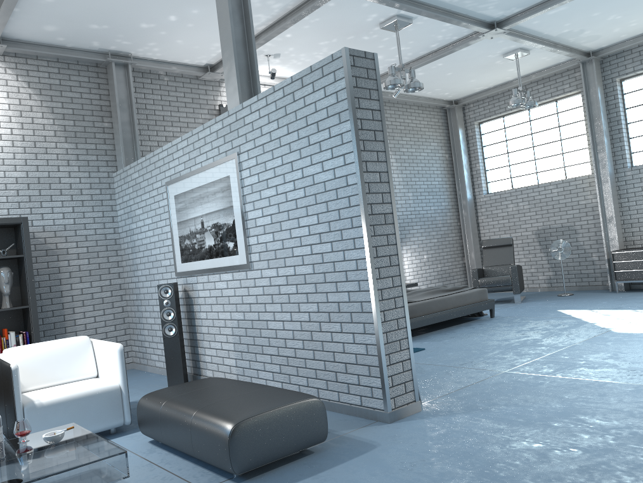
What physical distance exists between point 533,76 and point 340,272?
7.98 meters

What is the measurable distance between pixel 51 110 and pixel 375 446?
227 inches

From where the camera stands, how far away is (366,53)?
3876mm

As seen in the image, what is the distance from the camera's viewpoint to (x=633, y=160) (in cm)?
939

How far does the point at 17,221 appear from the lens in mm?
5926

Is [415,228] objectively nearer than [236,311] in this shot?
No

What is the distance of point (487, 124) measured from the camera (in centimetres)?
1150

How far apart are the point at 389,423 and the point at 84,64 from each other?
19.6 feet

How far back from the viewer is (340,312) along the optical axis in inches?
157

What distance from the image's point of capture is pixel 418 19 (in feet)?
23.6

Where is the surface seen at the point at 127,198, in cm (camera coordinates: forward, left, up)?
(689, 237, 52)

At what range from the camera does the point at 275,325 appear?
15.1 feet

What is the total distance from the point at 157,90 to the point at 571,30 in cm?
603

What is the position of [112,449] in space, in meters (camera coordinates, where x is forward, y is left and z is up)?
(2.81, 1.04, -1.04)

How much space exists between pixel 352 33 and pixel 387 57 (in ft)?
4.04

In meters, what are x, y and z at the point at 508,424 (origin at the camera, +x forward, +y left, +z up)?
(3.39, -1.13, -1.10)

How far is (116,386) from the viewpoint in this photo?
4.16 metres

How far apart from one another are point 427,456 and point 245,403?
105 centimetres

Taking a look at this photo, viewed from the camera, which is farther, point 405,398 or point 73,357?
point 73,357

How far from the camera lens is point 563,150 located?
10.3m

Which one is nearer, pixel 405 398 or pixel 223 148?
pixel 405 398

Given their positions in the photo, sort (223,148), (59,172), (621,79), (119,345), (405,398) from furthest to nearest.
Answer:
(621,79)
(59,172)
(223,148)
(119,345)
(405,398)

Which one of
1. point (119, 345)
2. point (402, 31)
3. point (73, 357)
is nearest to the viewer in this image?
point (119, 345)
